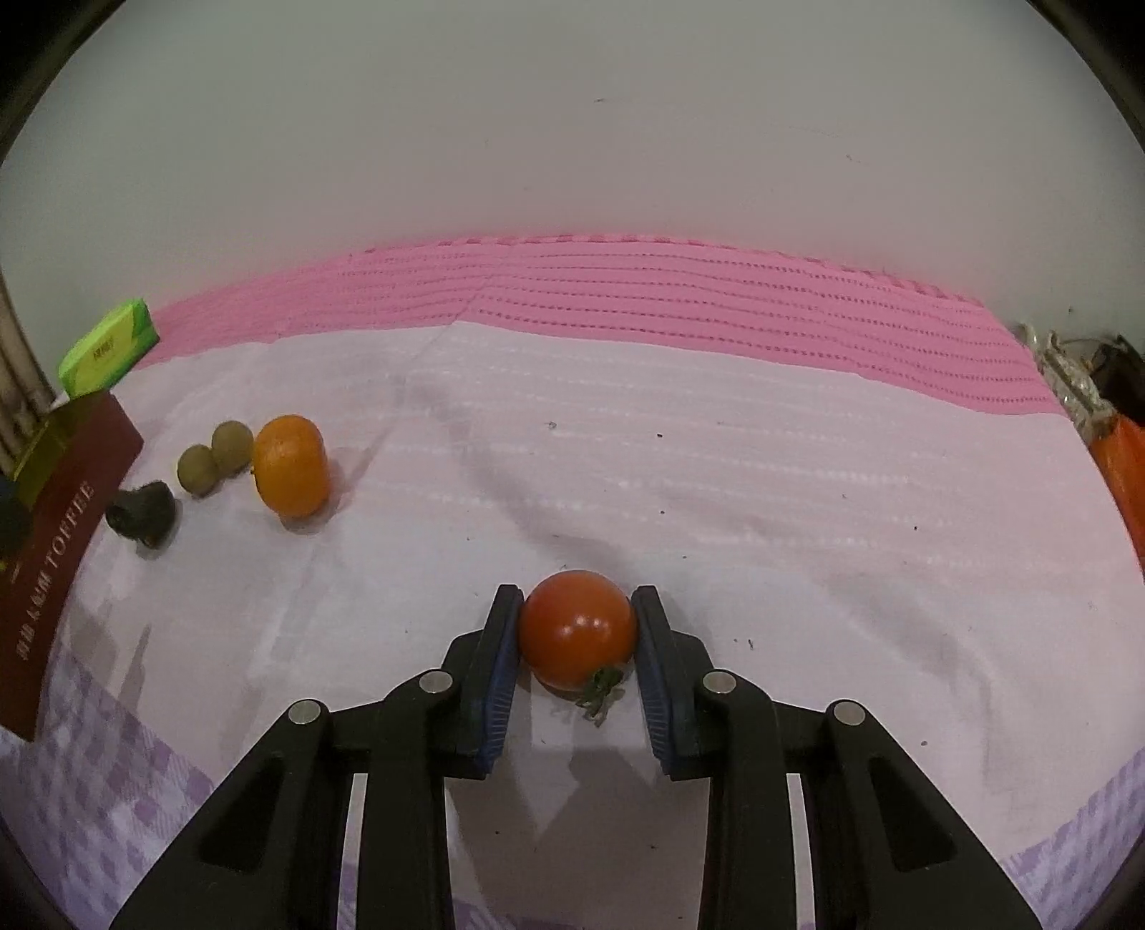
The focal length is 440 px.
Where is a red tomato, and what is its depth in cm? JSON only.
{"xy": [577, 628], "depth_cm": 9.8}
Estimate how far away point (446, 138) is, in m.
0.263
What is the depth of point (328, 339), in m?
0.238
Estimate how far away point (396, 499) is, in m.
0.154
